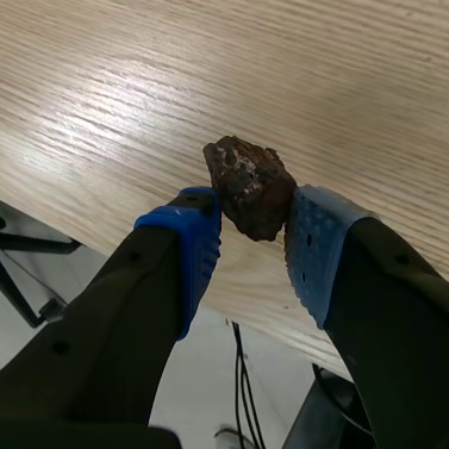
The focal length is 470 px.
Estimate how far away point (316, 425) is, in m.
0.434
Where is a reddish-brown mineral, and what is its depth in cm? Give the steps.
Pixel: (253, 184)
Edges: (221, 139), (280, 227)
Size in pixels = sqrt((280 - 221)^2 + (227 - 139)^2) = 106 px
Real size ≈ 3.0 cm
Depth = focal length * real size / size in pixels = 470 * 3.0 / 106 = 13.3 cm
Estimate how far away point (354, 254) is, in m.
0.107
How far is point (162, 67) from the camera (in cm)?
13.5
